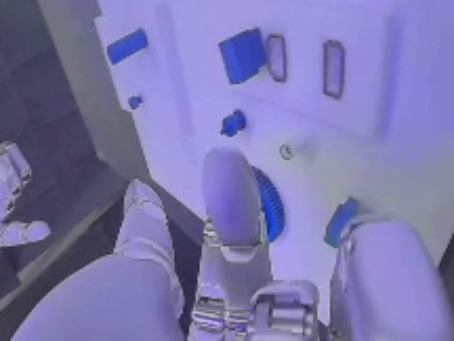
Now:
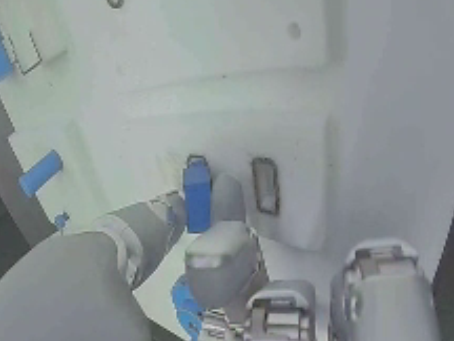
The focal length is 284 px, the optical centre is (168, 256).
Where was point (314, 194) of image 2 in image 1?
[373, 81]
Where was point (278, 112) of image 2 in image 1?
[350, 5]
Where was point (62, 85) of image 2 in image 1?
out of view
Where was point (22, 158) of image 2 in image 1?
[105, 38]
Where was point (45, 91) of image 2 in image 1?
out of view
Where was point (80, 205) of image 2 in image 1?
[157, 86]
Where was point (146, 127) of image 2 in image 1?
[234, 9]
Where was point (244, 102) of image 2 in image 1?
out of view
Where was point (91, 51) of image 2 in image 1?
out of view
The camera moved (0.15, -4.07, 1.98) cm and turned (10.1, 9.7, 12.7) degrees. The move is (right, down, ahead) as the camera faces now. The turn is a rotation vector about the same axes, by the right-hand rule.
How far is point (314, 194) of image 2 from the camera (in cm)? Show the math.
Match in image 1: (373, 81)
Lens distortion: too large to triangulate
Depth by eye: about 10.5 cm
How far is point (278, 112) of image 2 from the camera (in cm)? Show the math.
Match in image 1: (350, 5)
Lens distortion: too large to triangulate
Depth by eye: about 10.0 cm
